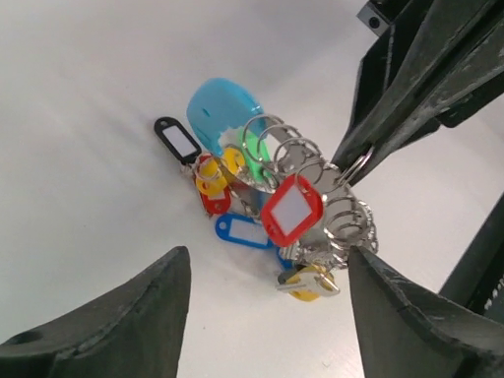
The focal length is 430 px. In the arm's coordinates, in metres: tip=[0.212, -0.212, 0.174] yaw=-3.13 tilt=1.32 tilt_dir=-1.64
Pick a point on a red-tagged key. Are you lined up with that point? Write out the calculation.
Red-tagged key: at (293, 209)
Where the gripper would land if it went straight down: (205, 326)
Offset right in the picture ≈ 0.014 m
Offset up in the picture ≈ 0.026 m
Picture right, in the arm's axes = (cos(yaw), sin(yaw)) = (cos(-3.13), sin(-3.13)) = (-1.000, -0.012)
Picture up, in the arm's axes = (-sin(yaw), cos(yaw)) = (0.012, -1.000)
Move = offset right × picture right + offset up × picture up = 0.014 × (-1.000, -0.012) + 0.026 × (0.012, -1.000) = (-0.014, -0.026) m
Target = tip + move = (0.212, -0.212) + (-0.014, -0.026) = (0.198, -0.238) m
Length of the move = √((-0.014)² + (-0.026)²) = 0.030 m
Lined up (within 0.02 m)? 0.030 ≥ 0.02, so no
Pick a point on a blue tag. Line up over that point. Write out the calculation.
Blue tag: at (238, 228)
Where the gripper would land if it went straight down: (205, 326)
Offset right in the picture ≈ 0.020 m
Offset up in the picture ≈ 0.072 m
Picture right, in the arm's axes = (cos(yaw), sin(yaw)) = (cos(-3.13), sin(-3.13)) = (-1.000, -0.012)
Picture up, in the arm's axes = (-sin(yaw), cos(yaw)) = (0.012, -1.000)
Move = offset right × picture right + offset up × picture up = 0.020 × (-1.000, -0.012) + 0.072 × (0.012, -1.000) = (-0.019, -0.072) m
Target = tip + move = (0.212, -0.212) + (-0.019, -0.072) = (0.193, -0.284) m
Length of the move = √((-0.019)² + (-0.072)²) = 0.074 m
Lined up to begin with (within 0.02 m)? 0.074 ≥ 0.02, so no
